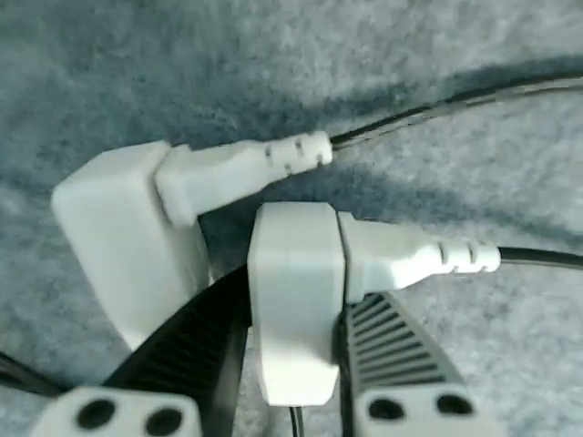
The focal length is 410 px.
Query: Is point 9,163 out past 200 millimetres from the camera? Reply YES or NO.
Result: NO
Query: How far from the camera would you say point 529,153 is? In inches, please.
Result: 4.8 inches
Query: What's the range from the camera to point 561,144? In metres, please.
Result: 0.119 metres
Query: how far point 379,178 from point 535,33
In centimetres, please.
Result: 5.5 centimetres
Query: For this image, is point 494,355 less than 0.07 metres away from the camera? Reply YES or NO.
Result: NO
